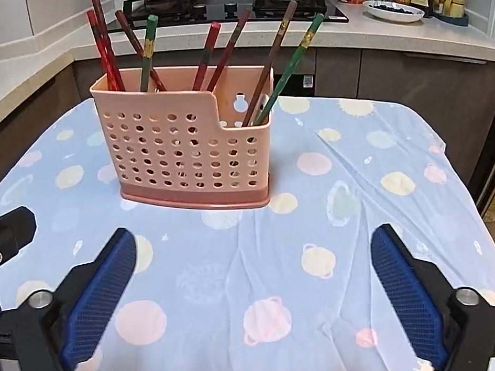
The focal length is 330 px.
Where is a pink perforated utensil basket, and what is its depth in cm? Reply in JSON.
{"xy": [173, 153], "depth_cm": 32.7}
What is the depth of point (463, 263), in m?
0.276
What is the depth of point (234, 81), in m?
0.343
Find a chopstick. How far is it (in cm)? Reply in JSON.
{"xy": [292, 7], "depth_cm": 30.9}
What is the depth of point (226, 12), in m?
0.874
